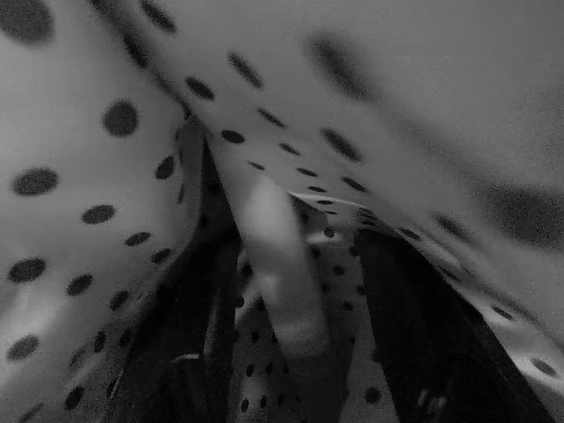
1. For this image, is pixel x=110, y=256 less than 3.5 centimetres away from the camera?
no
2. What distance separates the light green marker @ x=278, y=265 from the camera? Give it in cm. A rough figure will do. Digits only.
9
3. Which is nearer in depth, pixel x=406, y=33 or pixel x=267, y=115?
pixel x=406, y=33
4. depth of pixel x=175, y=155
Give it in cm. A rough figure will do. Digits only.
6
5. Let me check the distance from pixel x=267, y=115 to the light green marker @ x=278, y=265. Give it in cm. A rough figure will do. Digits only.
5
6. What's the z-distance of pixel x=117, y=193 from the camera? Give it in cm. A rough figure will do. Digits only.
5
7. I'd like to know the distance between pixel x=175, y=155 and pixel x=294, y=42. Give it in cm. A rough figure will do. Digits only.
3
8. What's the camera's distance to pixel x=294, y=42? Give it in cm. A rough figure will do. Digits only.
4
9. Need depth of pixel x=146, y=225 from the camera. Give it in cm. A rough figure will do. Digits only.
6
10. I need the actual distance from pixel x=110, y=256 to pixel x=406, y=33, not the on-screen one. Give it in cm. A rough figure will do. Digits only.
6
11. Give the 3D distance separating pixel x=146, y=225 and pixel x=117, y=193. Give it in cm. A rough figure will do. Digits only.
1
